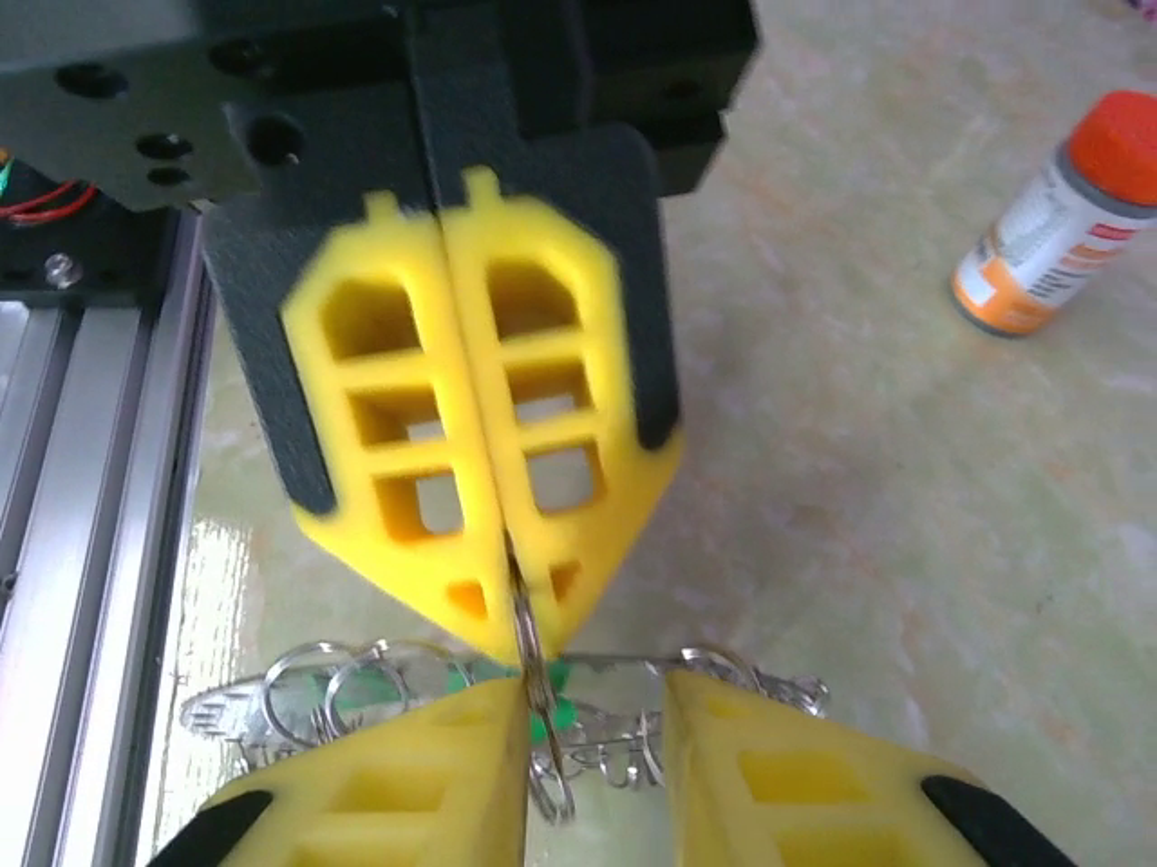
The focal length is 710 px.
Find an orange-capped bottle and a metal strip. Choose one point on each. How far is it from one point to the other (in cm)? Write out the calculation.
Orange-capped bottle: at (1091, 199), depth ≈ 29.7 cm
Metal strip: at (154, 504), depth ≈ 25.9 cm
Difference across the image ≈ 39.7 cm
Depth difference = 29.7 - 25.9 = 3.8 cm
Total distance = sqrt(difference across the image^2 + depth difference^2) = sqrt(39.7^2 + 3.8^2) = 39.9 cm
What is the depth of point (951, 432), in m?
0.331
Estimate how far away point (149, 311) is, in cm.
30.3
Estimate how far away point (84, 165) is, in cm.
8.9
